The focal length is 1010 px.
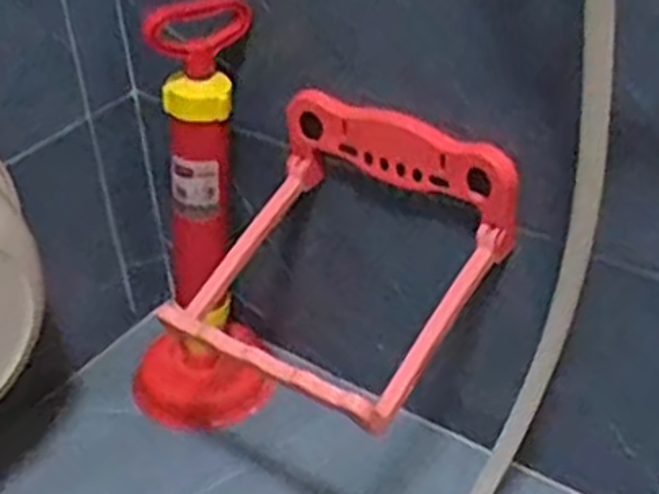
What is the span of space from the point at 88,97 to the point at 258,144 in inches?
7.26

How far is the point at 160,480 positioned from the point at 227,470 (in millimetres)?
64

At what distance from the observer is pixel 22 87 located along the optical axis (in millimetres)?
953

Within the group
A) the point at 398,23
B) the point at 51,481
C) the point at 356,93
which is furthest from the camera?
the point at 51,481

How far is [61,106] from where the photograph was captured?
3.283ft

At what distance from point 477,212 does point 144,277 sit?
455mm

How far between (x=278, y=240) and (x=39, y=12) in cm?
31.5

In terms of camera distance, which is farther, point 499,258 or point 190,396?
point 190,396

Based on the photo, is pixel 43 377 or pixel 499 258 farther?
pixel 43 377

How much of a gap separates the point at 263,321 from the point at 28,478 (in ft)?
0.928

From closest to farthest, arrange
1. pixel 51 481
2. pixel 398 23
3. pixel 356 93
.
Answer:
pixel 398 23, pixel 356 93, pixel 51 481

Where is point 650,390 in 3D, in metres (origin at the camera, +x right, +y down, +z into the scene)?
(0.273, 0.122, 0.850)

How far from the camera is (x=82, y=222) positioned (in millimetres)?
1056

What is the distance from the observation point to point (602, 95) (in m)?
0.641

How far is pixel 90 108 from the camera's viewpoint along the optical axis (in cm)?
103.2

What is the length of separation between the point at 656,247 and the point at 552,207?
8.9 centimetres

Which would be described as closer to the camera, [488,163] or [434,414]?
[488,163]

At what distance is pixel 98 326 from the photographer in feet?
3.586

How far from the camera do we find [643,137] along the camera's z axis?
0.713m

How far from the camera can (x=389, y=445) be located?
1000mm

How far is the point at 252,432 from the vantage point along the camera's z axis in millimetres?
1021

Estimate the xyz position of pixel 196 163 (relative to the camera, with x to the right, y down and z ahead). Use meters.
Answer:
(-0.121, -0.076, 0.926)

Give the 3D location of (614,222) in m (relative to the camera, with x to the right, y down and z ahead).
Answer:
(0.218, -0.019, 0.762)
